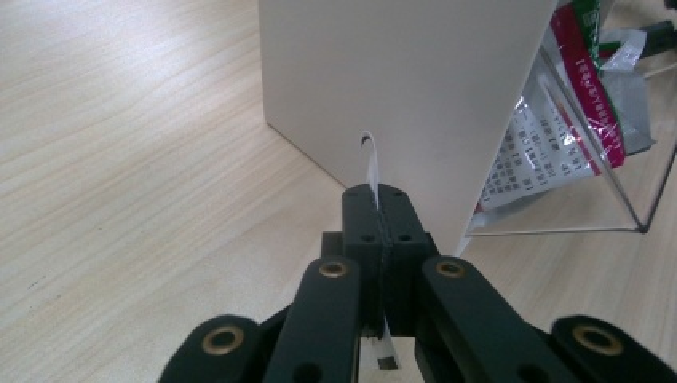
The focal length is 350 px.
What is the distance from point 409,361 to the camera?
0.13 meters

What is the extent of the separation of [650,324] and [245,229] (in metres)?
0.20

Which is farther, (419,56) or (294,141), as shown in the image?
(294,141)

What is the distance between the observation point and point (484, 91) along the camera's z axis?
9.6cm

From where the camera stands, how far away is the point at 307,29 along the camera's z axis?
129 mm

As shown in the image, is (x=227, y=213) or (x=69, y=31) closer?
(x=227, y=213)

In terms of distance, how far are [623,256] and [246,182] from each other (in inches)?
8.01

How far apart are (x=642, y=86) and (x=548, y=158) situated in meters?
0.07

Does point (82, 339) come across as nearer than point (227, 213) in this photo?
Yes

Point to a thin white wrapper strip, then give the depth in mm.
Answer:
(368, 160), 152 mm

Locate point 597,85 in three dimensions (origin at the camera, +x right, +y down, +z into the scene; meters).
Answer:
(0.081, -0.033, 0.108)

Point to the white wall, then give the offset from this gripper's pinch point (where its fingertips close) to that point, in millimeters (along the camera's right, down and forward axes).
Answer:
(399, 78), offset (10, -44, 0)

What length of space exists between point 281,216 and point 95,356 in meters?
0.09

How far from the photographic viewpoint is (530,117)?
11.3 cm

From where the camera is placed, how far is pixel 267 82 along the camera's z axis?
168mm

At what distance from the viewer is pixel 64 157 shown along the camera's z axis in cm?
16.5

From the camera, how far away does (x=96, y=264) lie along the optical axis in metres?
0.14

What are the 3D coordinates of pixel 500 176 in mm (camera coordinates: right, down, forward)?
(59, -6, 125)

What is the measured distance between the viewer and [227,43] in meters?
0.23
